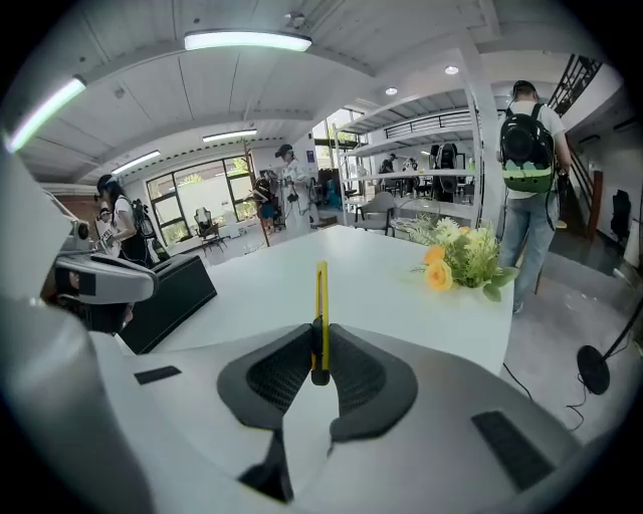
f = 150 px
1. What's the 3D distance the surface at x=457, y=210 to the surface at x=195, y=160? Measure in cm. Tell me briefly.
Around 631 cm, point to point.
2. What depth would a depth sensor at the camera report for the surface at x=279, y=222? Measure in cm. Answer in a sentence.
That's 449 cm.
3. the surface at x=217, y=159 further from lens than the surface at x=229, y=332
Write 1 for yes and 0 for no.
1
